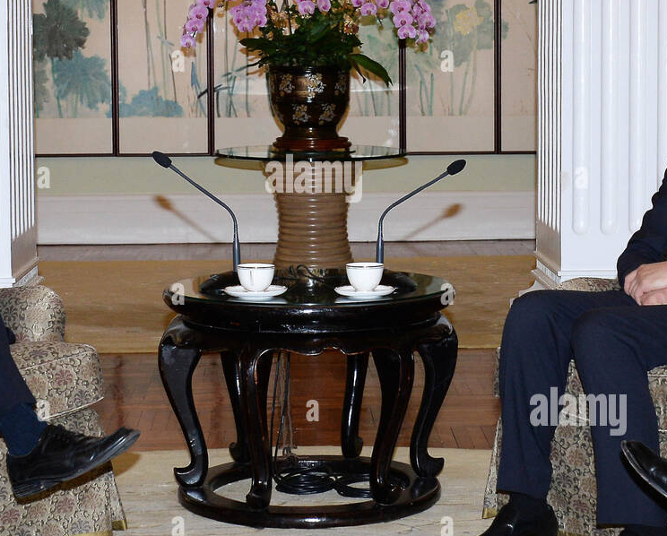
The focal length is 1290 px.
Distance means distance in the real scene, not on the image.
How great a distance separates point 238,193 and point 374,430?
4578 millimetres

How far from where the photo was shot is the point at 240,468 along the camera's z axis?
3.43 metres

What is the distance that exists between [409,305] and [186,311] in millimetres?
534

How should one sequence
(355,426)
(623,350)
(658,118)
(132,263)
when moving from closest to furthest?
(623,350) → (355,426) → (658,118) → (132,263)

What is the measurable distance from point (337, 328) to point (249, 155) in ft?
8.06

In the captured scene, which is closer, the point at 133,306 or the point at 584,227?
the point at 584,227

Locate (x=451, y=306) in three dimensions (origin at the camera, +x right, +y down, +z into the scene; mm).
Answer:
(548, 181, 6024)

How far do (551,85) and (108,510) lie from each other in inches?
101

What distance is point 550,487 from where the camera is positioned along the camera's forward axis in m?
3.02

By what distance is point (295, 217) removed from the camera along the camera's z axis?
17.8ft

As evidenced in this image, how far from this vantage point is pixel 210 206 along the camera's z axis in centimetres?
844

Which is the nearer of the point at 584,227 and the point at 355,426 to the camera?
the point at 355,426

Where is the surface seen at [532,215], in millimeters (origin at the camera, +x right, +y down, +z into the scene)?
(1300, -344, 8459)

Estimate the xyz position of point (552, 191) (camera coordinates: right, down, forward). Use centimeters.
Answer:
(82, -29, 486)

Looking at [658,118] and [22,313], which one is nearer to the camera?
[22,313]

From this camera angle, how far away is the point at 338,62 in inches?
206

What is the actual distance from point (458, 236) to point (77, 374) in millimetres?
5739

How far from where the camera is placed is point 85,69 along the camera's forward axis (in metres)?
8.25

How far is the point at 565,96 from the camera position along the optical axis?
4646 mm

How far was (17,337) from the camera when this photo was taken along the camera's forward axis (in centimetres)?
316

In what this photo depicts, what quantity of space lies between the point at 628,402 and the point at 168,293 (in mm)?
1119

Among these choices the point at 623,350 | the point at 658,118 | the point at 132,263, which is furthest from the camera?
the point at 132,263

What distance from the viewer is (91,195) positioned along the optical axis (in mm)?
8372
